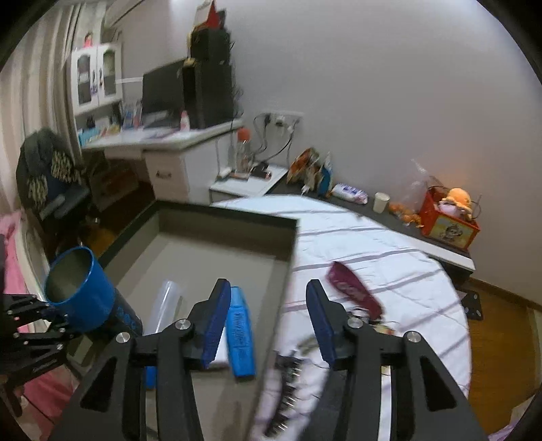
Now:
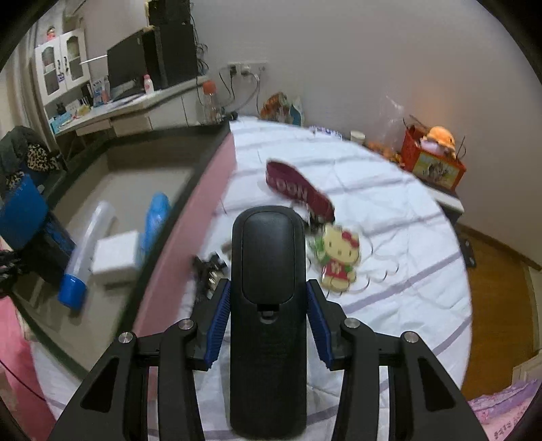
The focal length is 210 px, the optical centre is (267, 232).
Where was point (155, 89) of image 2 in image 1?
[191, 128]
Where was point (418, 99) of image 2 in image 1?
[440, 161]
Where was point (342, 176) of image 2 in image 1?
[387, 274]
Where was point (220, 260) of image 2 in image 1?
[298, 356]
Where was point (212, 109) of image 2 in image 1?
[244, 157]
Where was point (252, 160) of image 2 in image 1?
[312, 253]
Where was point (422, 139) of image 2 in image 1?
[442, 201]
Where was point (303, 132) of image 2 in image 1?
[348, 216]
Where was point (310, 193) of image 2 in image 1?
[366, 297]
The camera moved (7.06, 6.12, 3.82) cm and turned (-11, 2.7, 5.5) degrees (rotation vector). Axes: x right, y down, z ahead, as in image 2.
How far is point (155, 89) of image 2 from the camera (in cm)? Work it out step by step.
Same point in image 1: (191, 128)
Lens distortion: too large to triangulate
Estimated depth ≈ 74.4 cm
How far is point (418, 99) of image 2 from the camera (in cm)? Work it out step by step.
Same point in image 1: (440, 161)
Lens distortion: too large to triangulate
Estimated depth ≈ 66.4 cm
